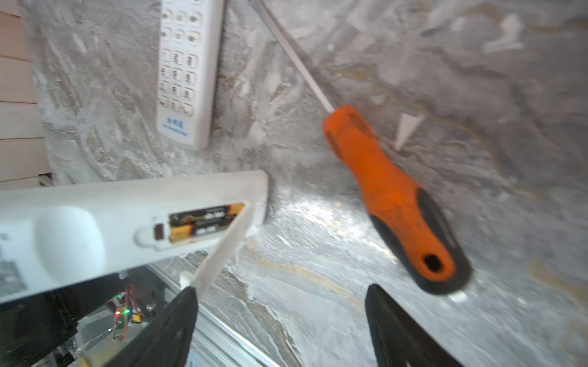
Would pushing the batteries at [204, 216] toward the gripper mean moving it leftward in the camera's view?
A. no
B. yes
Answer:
A
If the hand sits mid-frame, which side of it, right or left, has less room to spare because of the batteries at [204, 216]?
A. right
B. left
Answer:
B
